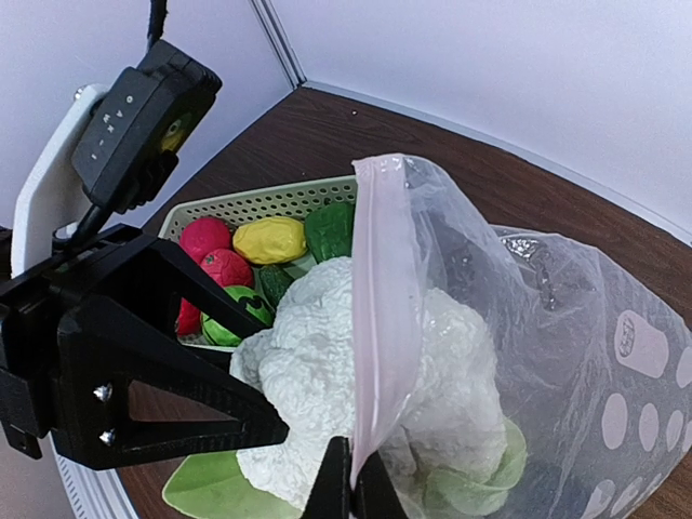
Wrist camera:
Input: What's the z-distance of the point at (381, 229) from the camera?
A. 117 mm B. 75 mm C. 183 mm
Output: A
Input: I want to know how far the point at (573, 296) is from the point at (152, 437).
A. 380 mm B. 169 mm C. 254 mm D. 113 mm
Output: A
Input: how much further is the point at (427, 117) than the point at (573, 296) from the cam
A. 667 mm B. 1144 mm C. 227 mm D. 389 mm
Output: C
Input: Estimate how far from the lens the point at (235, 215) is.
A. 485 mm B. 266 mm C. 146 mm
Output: A
